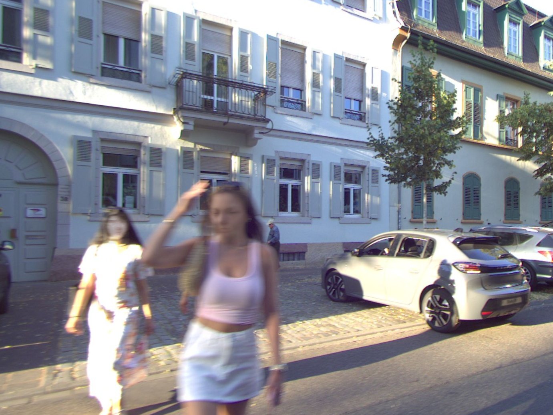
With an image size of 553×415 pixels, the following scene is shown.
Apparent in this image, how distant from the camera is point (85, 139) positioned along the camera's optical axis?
421 inches

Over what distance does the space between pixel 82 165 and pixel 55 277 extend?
9.09 ft

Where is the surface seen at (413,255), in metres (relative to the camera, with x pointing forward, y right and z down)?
(6.02, 2.15, 0.72)

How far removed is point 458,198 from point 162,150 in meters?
12.8

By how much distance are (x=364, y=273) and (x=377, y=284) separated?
403 mm

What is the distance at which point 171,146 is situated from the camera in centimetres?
1164

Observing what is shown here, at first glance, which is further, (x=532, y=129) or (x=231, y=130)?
(x=532, y=129)

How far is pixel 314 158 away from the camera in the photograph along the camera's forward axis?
13793mm

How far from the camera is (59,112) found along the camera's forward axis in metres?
10.5

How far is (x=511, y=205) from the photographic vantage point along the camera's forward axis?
18.8 m

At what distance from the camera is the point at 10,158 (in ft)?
33.7

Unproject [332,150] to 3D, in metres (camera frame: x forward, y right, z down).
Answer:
(14.16, 2.03, -1.96)

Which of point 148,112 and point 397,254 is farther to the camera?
point 148,112

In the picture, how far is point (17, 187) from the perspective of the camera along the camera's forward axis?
10294 mm

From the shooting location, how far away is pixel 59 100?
10443 millimetres

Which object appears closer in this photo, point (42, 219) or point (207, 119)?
point (42, 219)

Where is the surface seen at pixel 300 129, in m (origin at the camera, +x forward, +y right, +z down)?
(13.55, 0.84, -2.58)

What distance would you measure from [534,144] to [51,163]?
18.5 meters

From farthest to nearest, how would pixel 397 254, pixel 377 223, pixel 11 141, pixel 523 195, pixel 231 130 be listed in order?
1. pixel 523 195
2. pixel 377 223
3. pixel 231 130
4. pixel 11 141
5. pixel 397 254

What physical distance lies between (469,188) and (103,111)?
15.1 meters

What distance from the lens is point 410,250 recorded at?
663cm

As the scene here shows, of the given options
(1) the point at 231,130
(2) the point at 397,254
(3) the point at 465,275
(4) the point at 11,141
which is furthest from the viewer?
(1) the point at 231,130

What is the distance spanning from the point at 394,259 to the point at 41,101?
9258 mm
